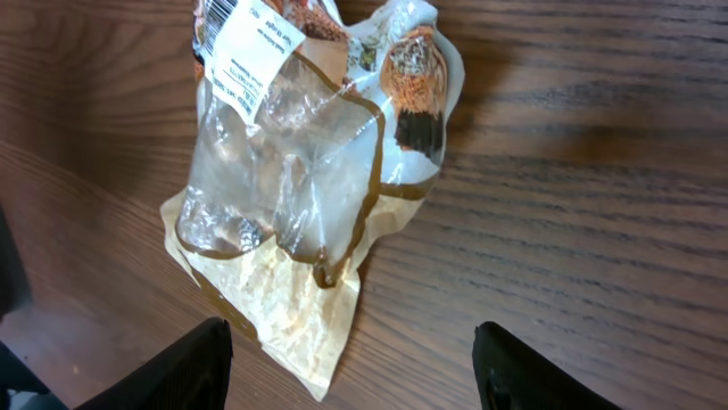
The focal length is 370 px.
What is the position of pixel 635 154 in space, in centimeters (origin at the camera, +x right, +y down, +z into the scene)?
(8.5, -1.5, 11.4)

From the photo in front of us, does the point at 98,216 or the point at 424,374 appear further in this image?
the point at 98,216

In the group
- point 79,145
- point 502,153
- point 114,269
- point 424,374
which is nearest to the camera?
point 502,153

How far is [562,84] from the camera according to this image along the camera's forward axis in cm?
11.8

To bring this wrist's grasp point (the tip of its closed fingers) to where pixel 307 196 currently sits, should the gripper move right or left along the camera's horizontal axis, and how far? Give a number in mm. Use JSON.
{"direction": "left", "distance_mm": 23}

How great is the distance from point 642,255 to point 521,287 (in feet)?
0.135

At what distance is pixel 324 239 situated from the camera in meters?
0.165

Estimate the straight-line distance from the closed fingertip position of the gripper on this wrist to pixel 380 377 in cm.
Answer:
11.9

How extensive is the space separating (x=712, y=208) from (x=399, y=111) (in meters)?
0.097

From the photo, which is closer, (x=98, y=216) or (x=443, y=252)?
(x=443, y=252)

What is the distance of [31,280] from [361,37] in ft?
1.845

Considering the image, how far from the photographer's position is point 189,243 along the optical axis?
198 millimetres

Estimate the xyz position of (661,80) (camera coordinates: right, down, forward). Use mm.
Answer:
(87, -36, 106)

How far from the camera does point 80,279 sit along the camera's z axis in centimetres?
37.7

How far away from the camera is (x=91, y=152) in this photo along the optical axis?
0.287m

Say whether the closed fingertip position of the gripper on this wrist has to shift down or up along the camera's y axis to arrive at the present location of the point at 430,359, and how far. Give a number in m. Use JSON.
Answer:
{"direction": "down", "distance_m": 0.040}

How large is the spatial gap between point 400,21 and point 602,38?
0.199 feet

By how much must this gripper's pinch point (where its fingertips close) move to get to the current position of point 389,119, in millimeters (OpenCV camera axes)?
(10, -63, 31)

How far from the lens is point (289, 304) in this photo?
18.3 cm

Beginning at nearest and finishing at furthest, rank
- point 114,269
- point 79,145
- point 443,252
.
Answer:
1. point 443,252
2. point 79,145
3. point 114,269

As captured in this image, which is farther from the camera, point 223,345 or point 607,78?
point 607,78

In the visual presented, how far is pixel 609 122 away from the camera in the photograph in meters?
0.115

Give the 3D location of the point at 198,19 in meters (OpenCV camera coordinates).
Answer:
(-0.066, -0.074, 0.149)

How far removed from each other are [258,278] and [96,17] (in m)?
0.204

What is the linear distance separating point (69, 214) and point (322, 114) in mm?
335

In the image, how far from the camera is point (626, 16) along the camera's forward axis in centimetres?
10.6

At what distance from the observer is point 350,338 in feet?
0.656
